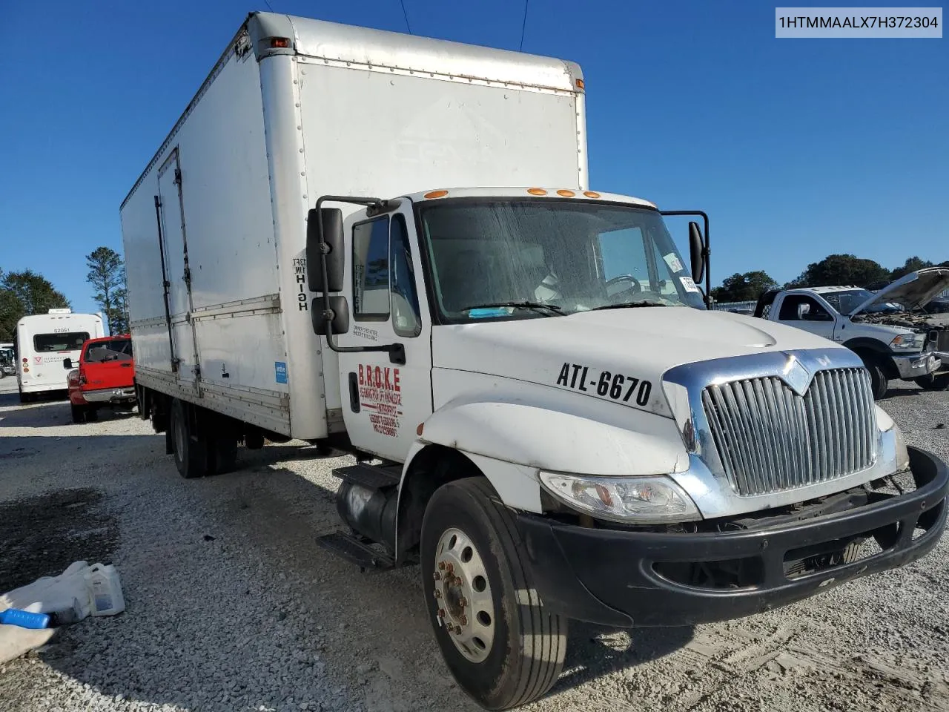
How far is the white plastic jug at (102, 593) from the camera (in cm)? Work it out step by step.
Opposite edges: (99, 563), (109, 616)
Real size ≈ 33.7 cm
Size in the image = √((109 - 99)² + (616 - 563)²) = 54 px
Focal length ≈ 700 px
Depth = focal length × real size / size in the image = 700 × 33.7 / 54 = 436.9 cm
